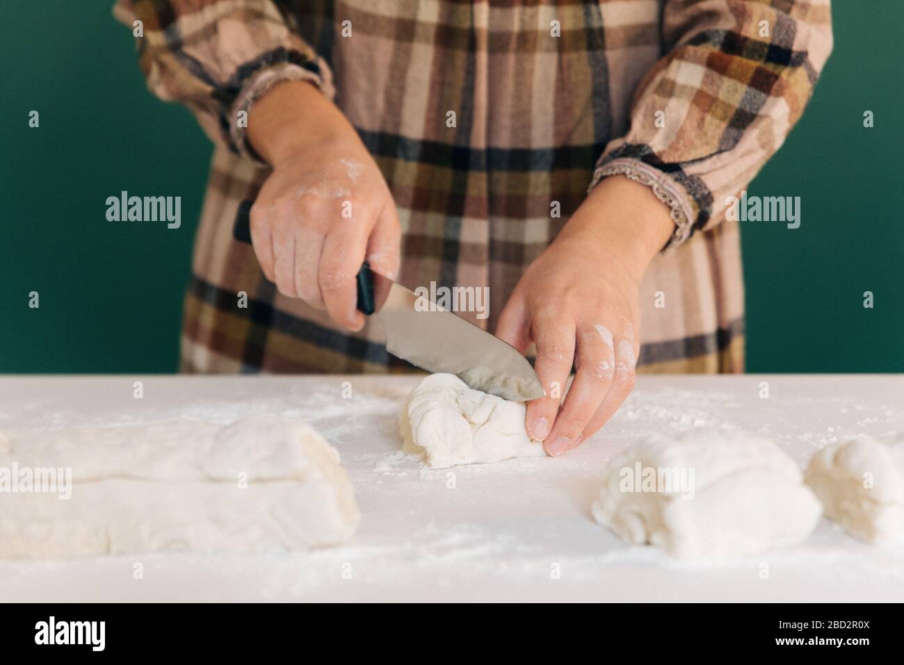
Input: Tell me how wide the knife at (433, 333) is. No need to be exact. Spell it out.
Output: four centimetres
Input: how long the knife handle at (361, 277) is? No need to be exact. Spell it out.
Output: eleven centimetres
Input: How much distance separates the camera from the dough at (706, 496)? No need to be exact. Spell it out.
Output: seventy-one centimetres
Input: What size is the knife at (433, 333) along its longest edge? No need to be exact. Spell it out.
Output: twenty-three centimetres
